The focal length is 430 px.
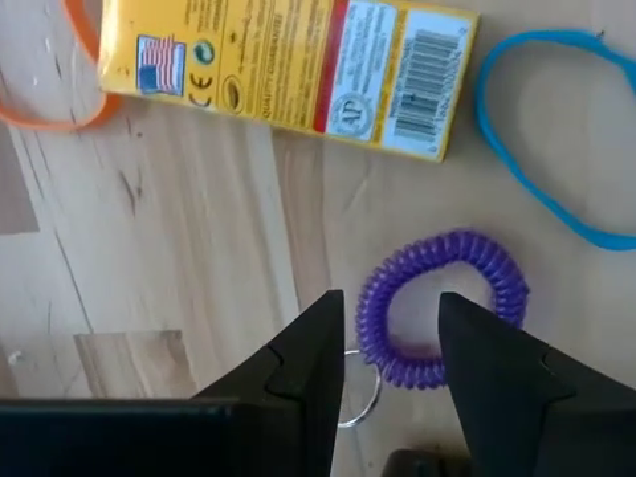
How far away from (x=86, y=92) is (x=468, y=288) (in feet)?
0.434

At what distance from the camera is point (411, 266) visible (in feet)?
0.406

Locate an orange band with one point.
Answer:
[1,66]

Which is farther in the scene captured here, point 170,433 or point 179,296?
point 179,296

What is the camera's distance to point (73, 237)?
0.153 meters

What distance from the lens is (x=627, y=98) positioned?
0.348ft

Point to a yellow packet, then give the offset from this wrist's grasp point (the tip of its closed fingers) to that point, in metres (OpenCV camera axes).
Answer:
(296, 60), offset (-0.024, -0.065, 0.000)

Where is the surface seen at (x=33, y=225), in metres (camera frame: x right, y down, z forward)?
(-0.098, -0.004, 0.155)

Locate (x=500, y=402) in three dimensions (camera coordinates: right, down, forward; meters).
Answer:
(0.030, 0.027, 0.068)

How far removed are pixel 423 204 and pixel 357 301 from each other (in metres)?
0.038

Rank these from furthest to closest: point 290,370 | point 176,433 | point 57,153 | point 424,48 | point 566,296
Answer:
point 57,153, point 566,296, point 424,48, point 290,370, point 176,433

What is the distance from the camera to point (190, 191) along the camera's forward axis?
13.9 centimetres

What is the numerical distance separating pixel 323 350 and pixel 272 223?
0.067 meters

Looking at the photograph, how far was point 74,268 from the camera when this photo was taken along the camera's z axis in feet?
0.511

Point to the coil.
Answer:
(382,331)

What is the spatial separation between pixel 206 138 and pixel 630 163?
0.121 meters

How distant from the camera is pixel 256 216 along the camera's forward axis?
13.7cm

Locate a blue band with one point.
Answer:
[599,146]

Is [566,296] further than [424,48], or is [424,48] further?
[566,296]

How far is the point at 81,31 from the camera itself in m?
0.130

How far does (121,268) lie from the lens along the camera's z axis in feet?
0.498
